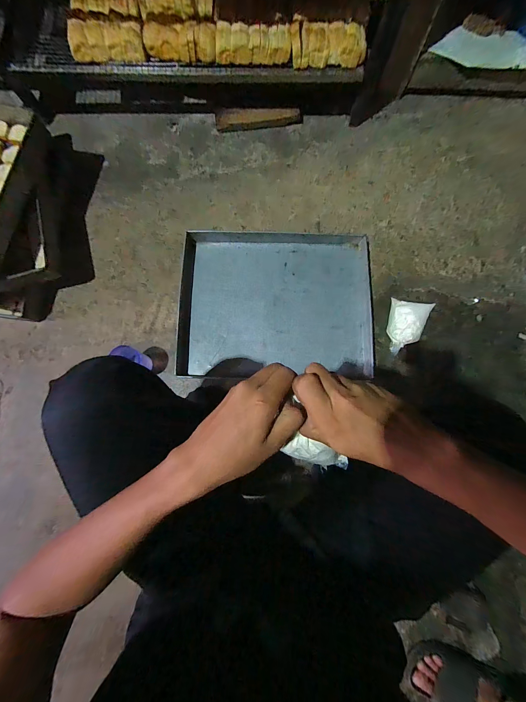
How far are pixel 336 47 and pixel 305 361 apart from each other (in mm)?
804

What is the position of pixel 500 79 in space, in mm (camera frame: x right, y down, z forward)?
(727, -831, 837)

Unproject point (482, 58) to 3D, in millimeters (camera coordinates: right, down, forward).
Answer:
(659, -877, 820)

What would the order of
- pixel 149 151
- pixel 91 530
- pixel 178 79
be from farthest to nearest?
pixel 149 151 → pixel 178 79 → pixel 91 530

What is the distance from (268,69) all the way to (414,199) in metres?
0.553

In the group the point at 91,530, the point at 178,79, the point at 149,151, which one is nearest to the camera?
the point at 91,530

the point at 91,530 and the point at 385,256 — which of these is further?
the point at 385,256

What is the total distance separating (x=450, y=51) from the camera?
817 millimetres

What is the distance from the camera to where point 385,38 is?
710mm

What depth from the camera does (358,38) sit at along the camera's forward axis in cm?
69.4

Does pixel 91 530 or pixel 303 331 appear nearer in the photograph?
pixel 91 530

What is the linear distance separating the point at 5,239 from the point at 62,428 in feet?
2.031

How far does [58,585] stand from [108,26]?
1.156 m

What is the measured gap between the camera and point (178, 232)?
82.6 cm

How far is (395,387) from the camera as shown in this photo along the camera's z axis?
77.5 cm

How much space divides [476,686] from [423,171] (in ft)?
4.376

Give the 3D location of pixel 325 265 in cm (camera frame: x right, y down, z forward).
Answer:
(18.5, -25.0, 80.3)

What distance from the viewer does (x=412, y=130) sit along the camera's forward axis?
2.933 feet

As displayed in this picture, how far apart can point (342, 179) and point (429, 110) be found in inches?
15.31

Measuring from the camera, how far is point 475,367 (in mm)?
767

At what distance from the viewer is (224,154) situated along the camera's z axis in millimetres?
866

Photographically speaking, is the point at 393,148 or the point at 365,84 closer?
the point at 365,84

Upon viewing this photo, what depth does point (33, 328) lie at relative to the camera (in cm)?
78.8
